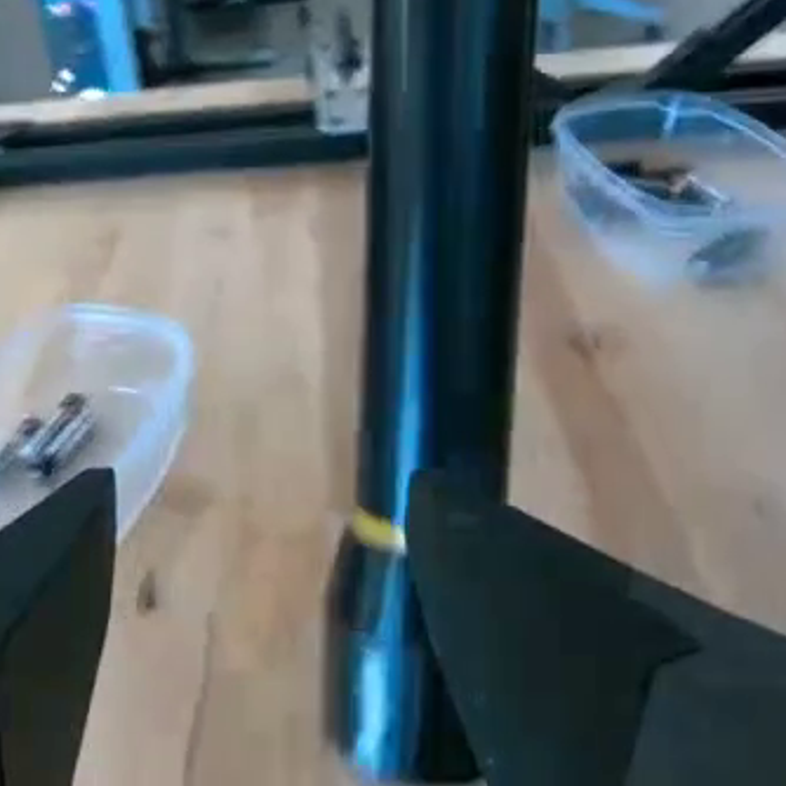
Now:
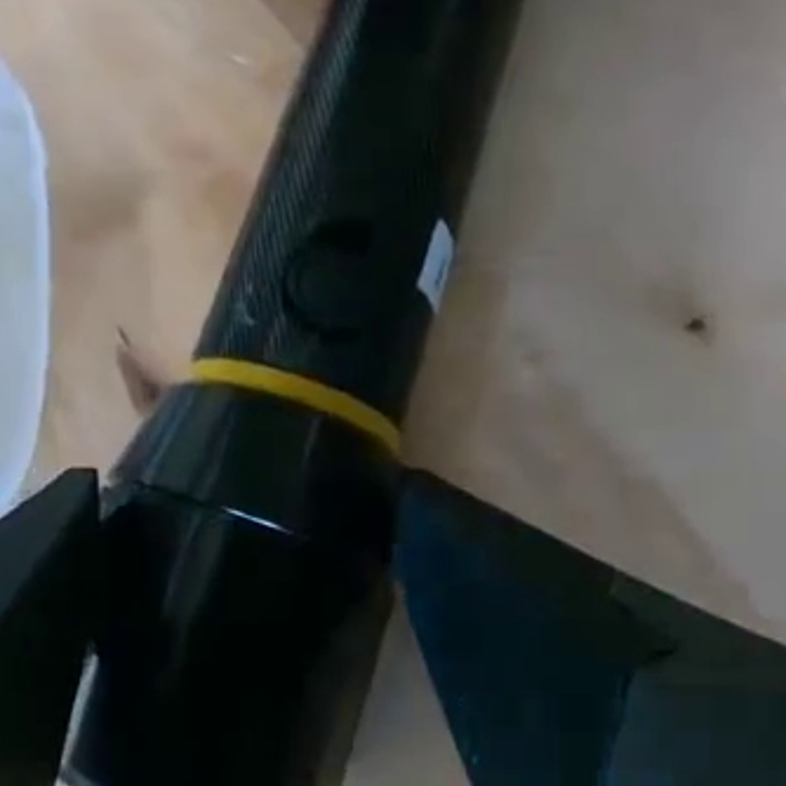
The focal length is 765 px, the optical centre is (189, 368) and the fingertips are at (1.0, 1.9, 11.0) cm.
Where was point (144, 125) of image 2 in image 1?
[236, 475]
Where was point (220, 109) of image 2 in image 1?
[271, 492]
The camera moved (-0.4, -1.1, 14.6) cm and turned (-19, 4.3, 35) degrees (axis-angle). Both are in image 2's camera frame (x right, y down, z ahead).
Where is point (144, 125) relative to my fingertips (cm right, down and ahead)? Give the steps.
Match in image 1: (236, 475)
Lens distortion: small
Corrected for the turn = (236, 475) rotated by (19, -4.3, -35) degrees = (159, 205)
Disparity in y = 205 - 125 = 80 px
Pixels from centre = 205 - 368 = -163 px
Depth = (focal length · move down - pixels from centre · move ahead) / disparity = (765 · (-1.1) - (-163) · 14.6) / 80 = (-841.5 - (-2379.8)) / 80 = 1538.3 / 80 = 19.2 cm
Right of the camera = (x - centre x) · depth / focal length = (144 - 189) · 19.2 / 765 = -1.1 cm
Down from the camera = (y - centre y) · depth / focal length = (125 - 368) · 19.2 / 765 = -6.1 cm
From the fingertips = (right, down, depth) - fingertips = (-1.1, -6.1, 19.2) - (1.0, 1.9, 11.0) = (-2.1, -8.0, 8.2) cm
If I closed now, would that point be between the fingertips? no
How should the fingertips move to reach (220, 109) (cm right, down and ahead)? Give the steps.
Match in image 1: (271, 492)
Lens distortion: small
Corrected for the turn = (271, 492) rotated by (19, -4.3, -35) degrees = (197, 199)
Disparity in y = 199 - 109 = 90 px
Pixels from centre = 199 - 368 = -169 px
Depth = (focal length · move down - pixels from centre · move ahead) / disparity = (765 · (-1.1) - (-169) · 14.6) / 90 = (-841.5 - (-2467.4)) / 90 = 1625.9 / 90 = 18.1 cm
Right of the camera = (x - centre x) · depth / focal length = (220 - 189) · 18.1 / 765 = 0.7 cm
Down from the camera = (y - centre y) · depth / focal length = (109 - 368) · 18.1 / 765 = -6.1 cm
From the fingertips = (right, down, depth) - fingertips = (0.7, -6.1, 18.1) - (1.0, 1.9, 11.0) = (-0.3, -8.0, 7.1) cm
If I closed now, would that point be between the fingertips? no
